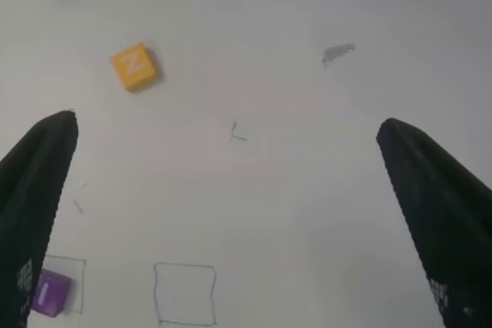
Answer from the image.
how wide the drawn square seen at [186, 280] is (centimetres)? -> 5
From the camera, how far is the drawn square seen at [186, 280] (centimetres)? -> 33
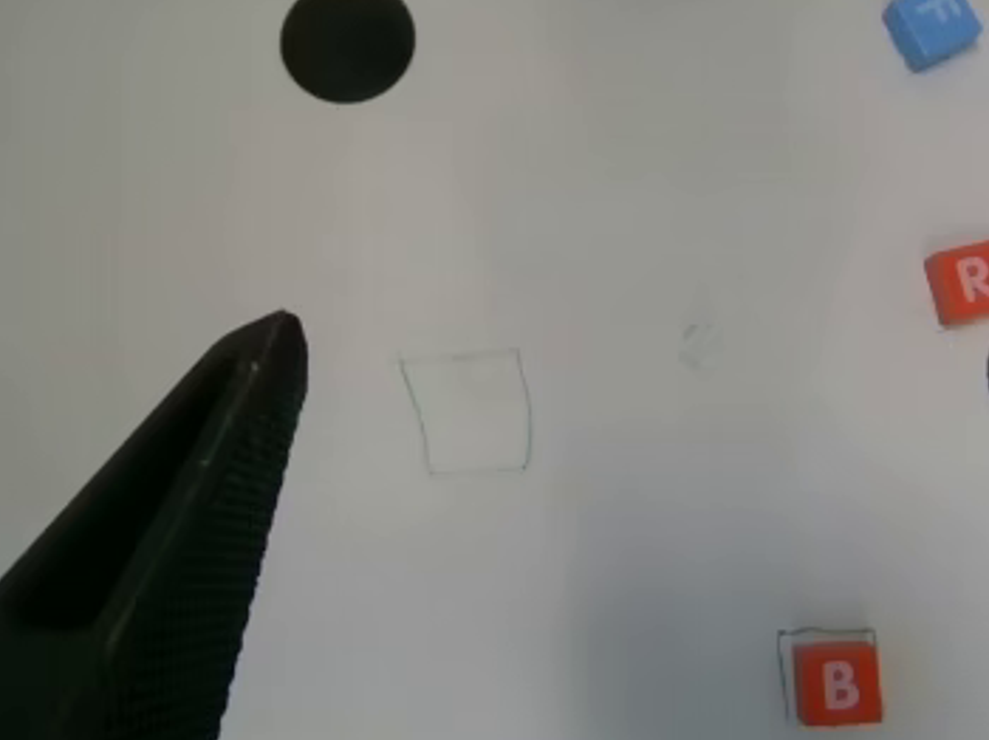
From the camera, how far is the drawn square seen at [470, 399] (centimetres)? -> 38
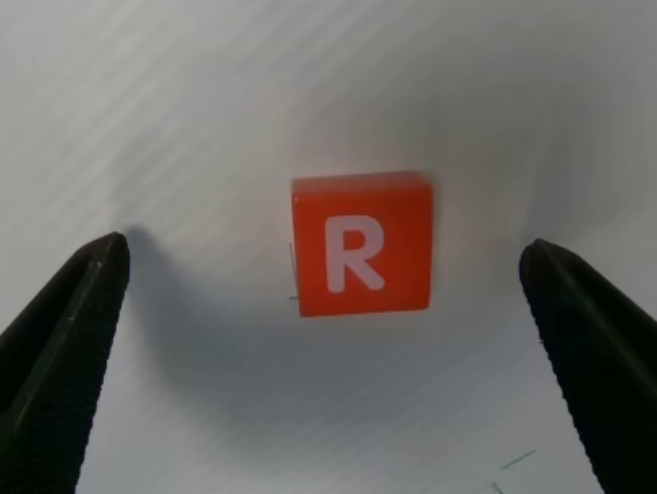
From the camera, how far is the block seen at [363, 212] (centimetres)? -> 11
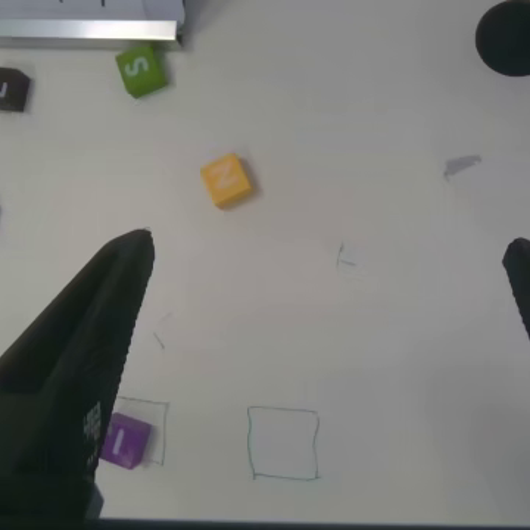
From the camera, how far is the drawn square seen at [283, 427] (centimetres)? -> 33
